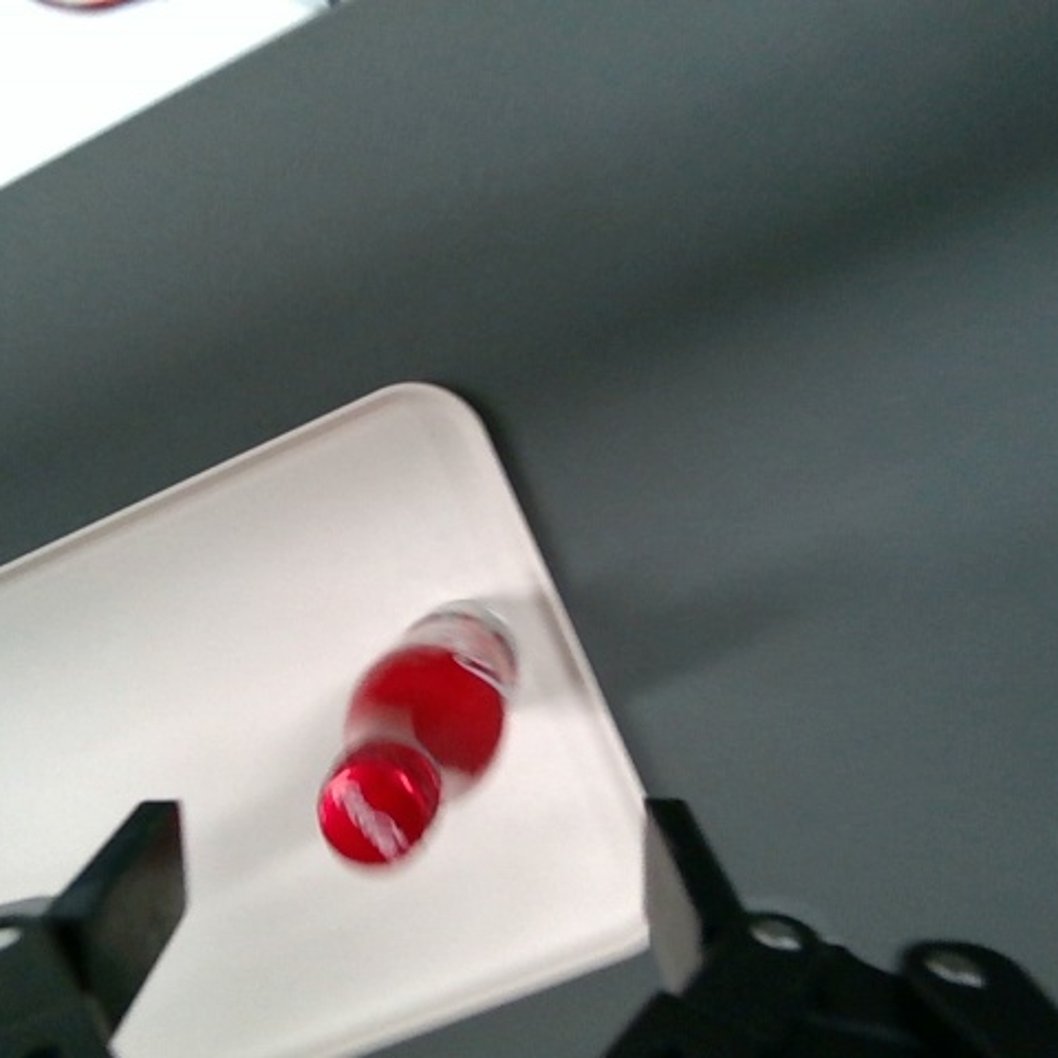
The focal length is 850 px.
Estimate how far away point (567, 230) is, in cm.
36.8
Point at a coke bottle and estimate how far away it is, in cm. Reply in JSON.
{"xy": [415, 754], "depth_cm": 22.7}
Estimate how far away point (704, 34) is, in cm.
36.1
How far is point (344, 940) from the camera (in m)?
0.384
